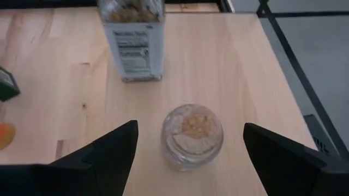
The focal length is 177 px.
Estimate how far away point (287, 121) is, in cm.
17.6
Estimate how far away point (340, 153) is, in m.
1.10
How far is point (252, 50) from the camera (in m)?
0.21
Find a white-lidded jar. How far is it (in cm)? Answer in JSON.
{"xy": [132, 40], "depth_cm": 12.6}
